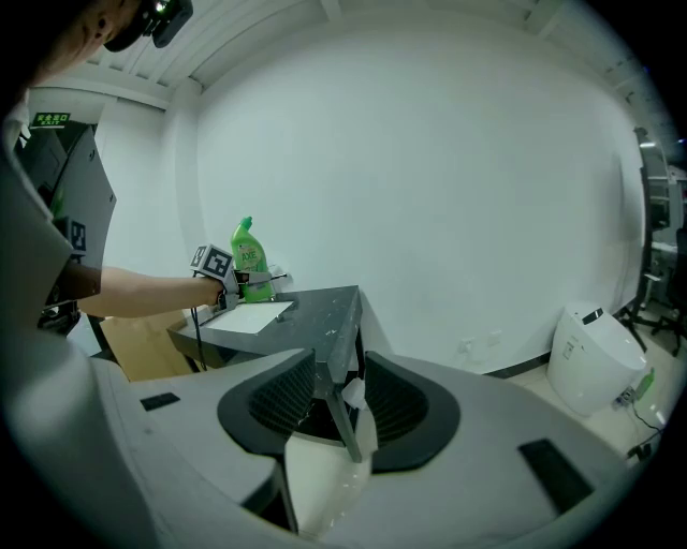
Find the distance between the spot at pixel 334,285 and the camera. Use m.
Its depth is about 0.832m.
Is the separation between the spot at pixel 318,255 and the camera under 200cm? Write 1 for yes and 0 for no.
1
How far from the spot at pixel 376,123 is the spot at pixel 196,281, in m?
About 0.890m apart.
